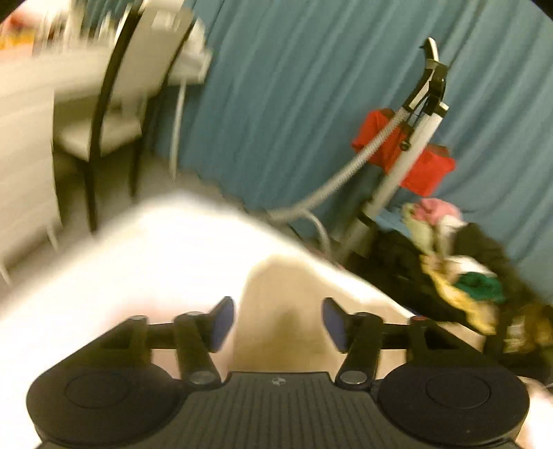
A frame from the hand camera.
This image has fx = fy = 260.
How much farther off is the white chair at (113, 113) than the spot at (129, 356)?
Close to 31.8 inches.
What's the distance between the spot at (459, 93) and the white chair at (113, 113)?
Just about 62.2 inches.
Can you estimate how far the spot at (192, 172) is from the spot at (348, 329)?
That's roughly 60.6 inches.
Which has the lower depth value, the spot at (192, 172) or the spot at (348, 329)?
The spot at (348, 329), it seems.
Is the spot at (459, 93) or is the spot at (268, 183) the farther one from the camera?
The spot at (268, 183) is further away.
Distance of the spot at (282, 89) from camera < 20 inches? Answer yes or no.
No.
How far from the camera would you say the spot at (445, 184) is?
Its depth is about 41.9 inches.
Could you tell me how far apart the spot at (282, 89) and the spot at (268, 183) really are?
I'd say 19.8 inches.
